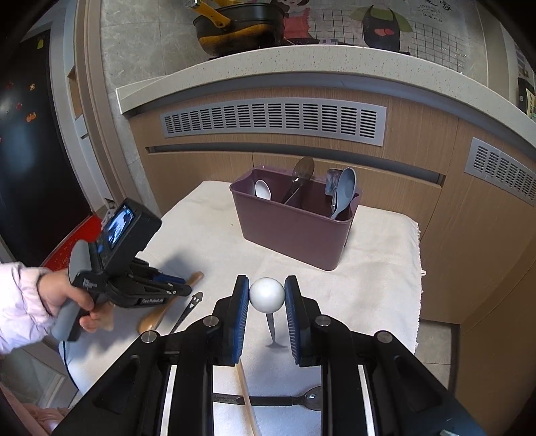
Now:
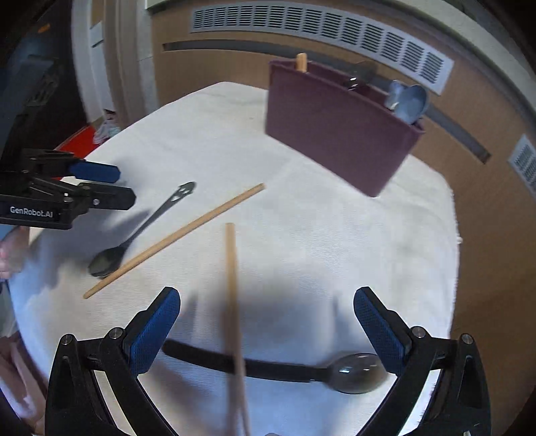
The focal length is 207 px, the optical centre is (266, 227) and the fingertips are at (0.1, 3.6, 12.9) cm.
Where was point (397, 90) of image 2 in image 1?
[332, 179]
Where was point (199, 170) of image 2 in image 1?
[203, 282]
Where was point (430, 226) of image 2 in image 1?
[385, 278]
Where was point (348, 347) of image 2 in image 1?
[312, 383]
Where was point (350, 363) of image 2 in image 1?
[314, 392]
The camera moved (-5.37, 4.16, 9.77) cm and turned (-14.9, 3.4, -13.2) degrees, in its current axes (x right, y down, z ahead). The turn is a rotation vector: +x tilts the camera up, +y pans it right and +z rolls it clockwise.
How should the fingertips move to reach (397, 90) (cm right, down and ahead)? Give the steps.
In image 1: (332, 179)
Lens distortion: too large to triangulate
Estimated depth ≈ 16.4 cm
Right of the camera ≈ 15.2 cm
Down from the camera ≈ -15.9 cm
From the fingertips = (right, down, depth) - fingertips = (15.2, -15.9, 16.4) - (0.1, 3.6, 12.9) = (15.1, -19.5, 3.5) cm
If I closed now, would that point be between the fingertips? no
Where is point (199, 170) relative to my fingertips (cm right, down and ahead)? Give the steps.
In image 1: (203, 282)
Lens distortion: too large to triangulate
Estimated depth ≈ 21.4 cm
Right of the camera ≈ -7.4 cm
Down from the camera ≈ -6.2 cm
From the fingertips = (right, down, depth) - fingertips = (-7.4, -6.2, 21.4) - (0.1, 3.6, 12.9) = (-7.5, -9.8, 8.5) cm
If I closed now, would that point be between the fingertips? no
